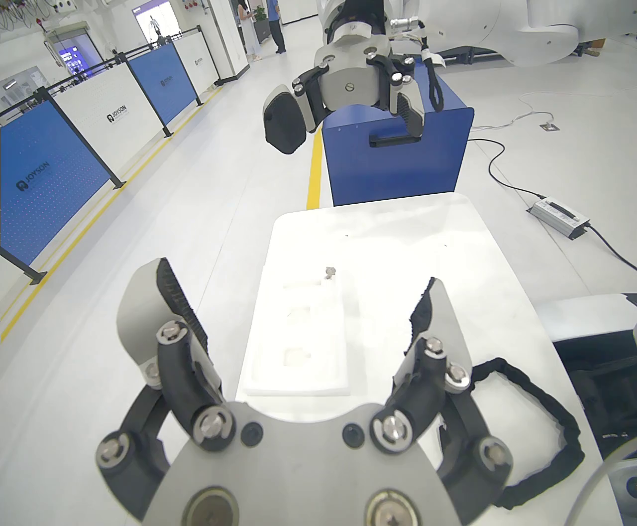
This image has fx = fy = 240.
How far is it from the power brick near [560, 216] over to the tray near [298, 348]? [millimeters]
roughly 1633 millimeters
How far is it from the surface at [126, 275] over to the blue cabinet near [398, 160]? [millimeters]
roughly 1983 millimeters
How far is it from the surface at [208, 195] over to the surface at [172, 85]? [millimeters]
roughly 3200 millimeters
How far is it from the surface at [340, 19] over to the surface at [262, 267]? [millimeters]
roughly 1347 millimeters
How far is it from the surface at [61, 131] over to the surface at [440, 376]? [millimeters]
roughly 3650 millimeters
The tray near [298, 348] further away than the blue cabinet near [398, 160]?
no
